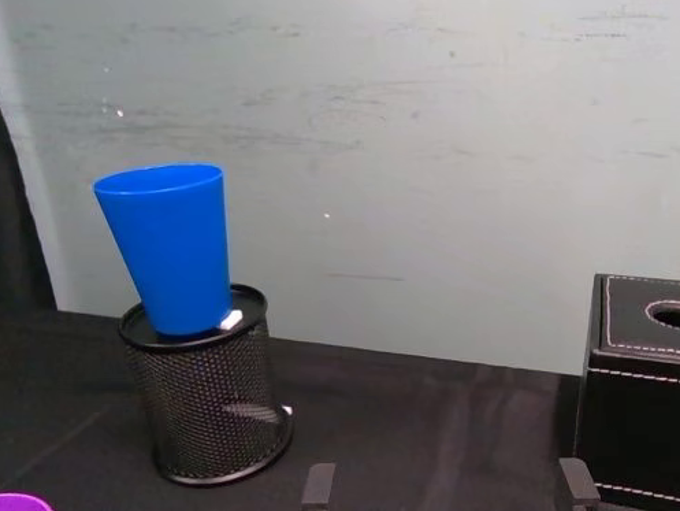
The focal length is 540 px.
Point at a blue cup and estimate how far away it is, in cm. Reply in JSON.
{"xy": [163, 210], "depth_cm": 25.1}
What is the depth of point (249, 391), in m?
0.311
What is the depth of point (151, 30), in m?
0.739
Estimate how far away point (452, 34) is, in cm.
64.3
